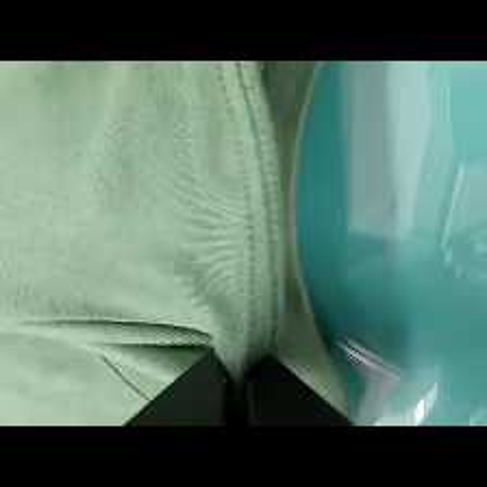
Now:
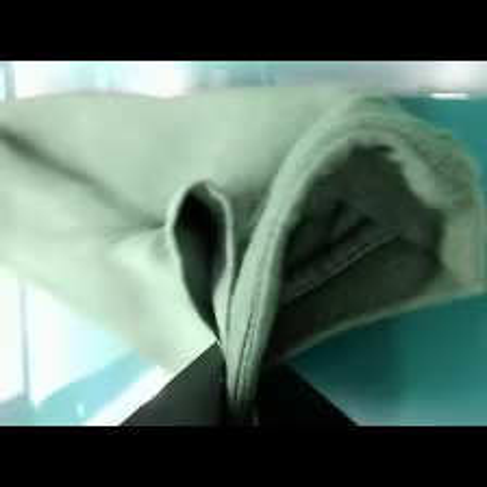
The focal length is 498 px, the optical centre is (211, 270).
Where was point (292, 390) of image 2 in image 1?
on the gripper
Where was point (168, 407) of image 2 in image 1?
on the gripper
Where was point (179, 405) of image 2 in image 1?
on the gripper
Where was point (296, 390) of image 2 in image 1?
on the gripper
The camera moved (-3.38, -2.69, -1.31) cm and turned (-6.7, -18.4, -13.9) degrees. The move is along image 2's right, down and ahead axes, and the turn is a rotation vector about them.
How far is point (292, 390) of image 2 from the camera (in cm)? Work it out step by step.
Same point in image 1: it moves with the camera, so can't triangulate
Depth ≈ 14.4 cm
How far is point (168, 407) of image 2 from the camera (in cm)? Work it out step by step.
Same point in image 1: it moves with the camera, so can't triangulate
Depth ≈ 13.5 cm
